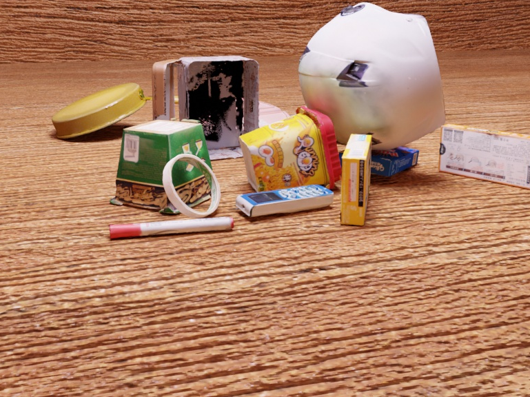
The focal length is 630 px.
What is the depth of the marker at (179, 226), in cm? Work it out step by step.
Opposite edges: (109, 232), (233, 222)
Real size parallel to the image plane ~ 14.7 cm
Size in pixels = sqrt((233 - 109)**2 + (232 - 222)**2) = 124 px
Depth = focal length * real size / size in pixels = 630 * 14.7 / 124 = 74.7 cm
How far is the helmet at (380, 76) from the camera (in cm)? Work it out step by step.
Opposite edges: (372, 3), (373, 150)
Real size parallel to the image plane ~ 22.4 cm
Size in pixels = sqrt((373 - 372)**2 + (150 - 3)**2) = 147 px
Depth = focal length * real size / size in pixels = 630 * 22.4 / 147 = 96.0 cm
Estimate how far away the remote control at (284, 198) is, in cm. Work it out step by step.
Opposite edges: (237, 207), (333, 194)
Real size parallel to the image plane ~ 12.7 cm
Size in pixels = sqrt((333 - 237)**2 + (207 - 194)**2) = 97 px
Depth = focal length * real size / size in pixels = 630 * 12.7 / 97 = 82.5 cm
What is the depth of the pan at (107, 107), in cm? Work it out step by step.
Opposite edges: (56, 135), (151, 97)
Real size parallel to the image plane ~ 21.3 cm
Size in pixels = sqrt((151 - 56)**2 + (135 - 97)**2) = 102 px
Depth = focal length * real size / size in pixels = 630 * 21.3 / 102 = 131.6 cm
